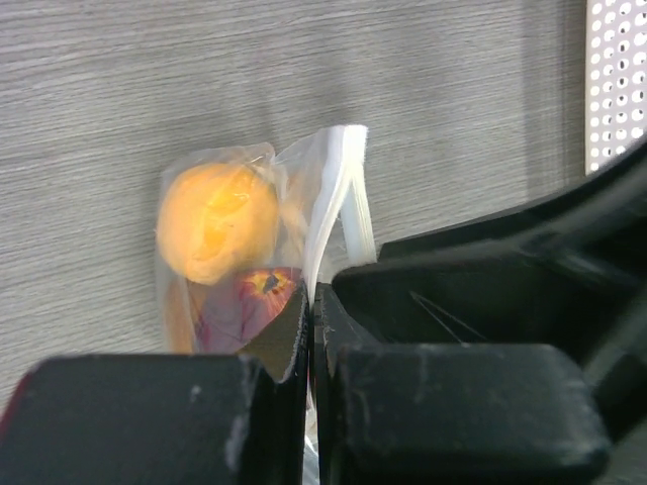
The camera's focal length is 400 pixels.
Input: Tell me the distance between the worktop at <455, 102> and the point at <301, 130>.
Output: 11.3 cm
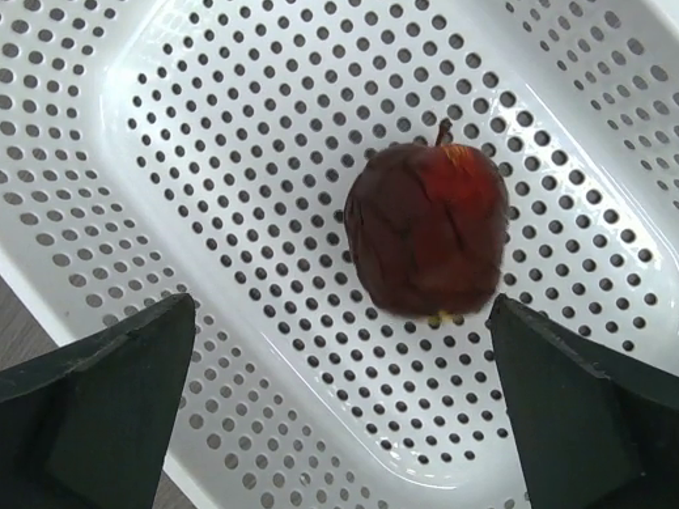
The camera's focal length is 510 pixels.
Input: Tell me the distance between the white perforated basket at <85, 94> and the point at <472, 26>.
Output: 19.8 cm
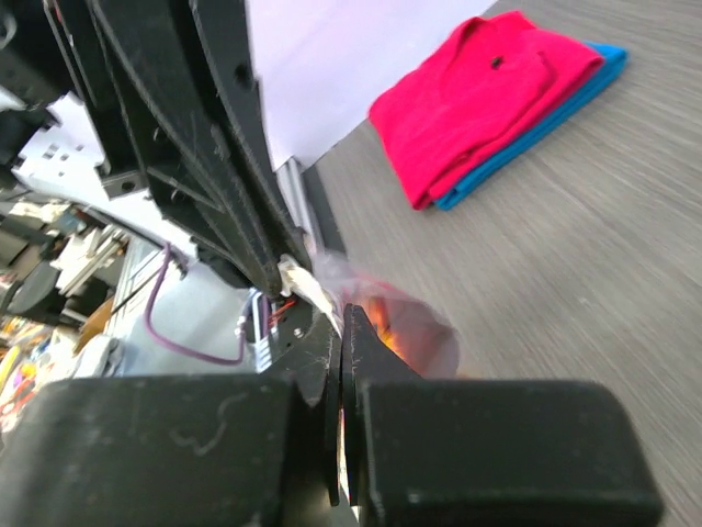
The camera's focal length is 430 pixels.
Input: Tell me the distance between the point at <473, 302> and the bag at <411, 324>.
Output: 21.4 cm
